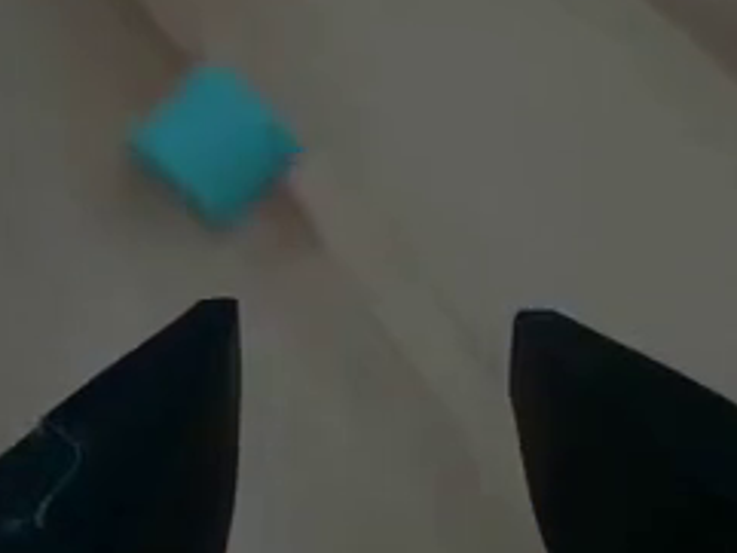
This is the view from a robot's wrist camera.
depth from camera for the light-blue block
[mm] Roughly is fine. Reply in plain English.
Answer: Looks like 246 mm.
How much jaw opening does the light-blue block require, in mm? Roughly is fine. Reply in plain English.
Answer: roughly 34 mm
